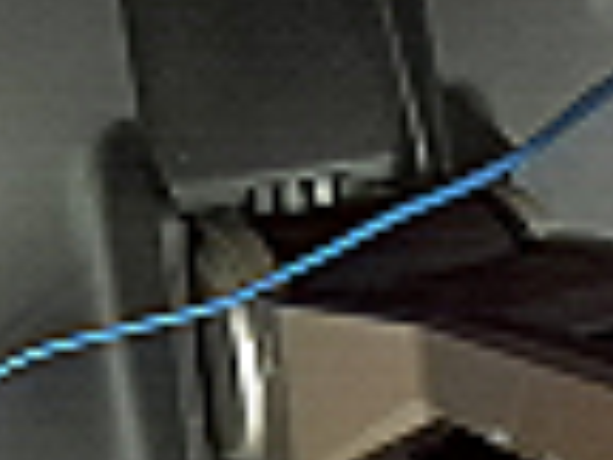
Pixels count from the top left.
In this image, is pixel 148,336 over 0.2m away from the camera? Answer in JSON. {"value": true}
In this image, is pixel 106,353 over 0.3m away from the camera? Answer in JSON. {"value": true}
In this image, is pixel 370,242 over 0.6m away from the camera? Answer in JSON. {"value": false}
